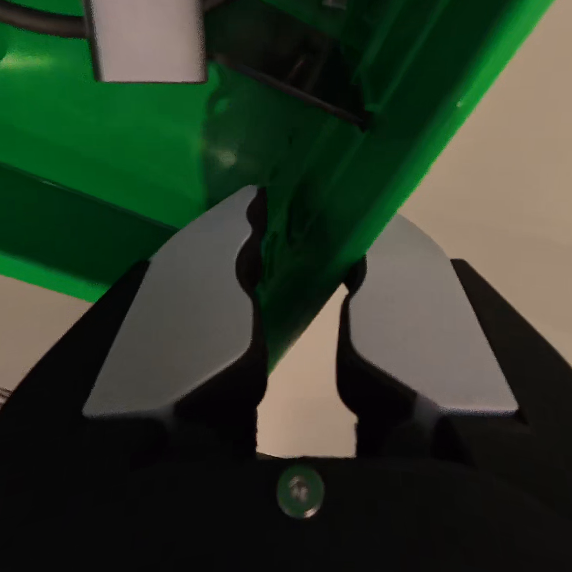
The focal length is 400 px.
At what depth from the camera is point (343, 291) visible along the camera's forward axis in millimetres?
254

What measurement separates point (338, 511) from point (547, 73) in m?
0.179

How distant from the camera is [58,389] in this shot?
7.3 centimetres

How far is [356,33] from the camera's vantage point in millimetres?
116

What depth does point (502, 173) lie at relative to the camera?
0.181 metres

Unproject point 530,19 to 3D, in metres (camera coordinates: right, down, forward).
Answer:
(0.040, -0.044, 0.056)

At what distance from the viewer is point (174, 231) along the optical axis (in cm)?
22.5

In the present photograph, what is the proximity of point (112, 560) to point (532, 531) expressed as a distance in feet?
0.159

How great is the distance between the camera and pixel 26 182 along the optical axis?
0.205 meters

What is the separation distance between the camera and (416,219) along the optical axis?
0.674ft

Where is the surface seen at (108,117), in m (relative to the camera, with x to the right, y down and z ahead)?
(-0.083, -0.082, 0.179)

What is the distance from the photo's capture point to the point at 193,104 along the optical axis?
0.169 metres

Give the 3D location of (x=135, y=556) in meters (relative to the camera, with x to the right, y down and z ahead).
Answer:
(-0.017, 0.029, 0.052)

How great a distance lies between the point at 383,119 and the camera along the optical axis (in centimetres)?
8.9
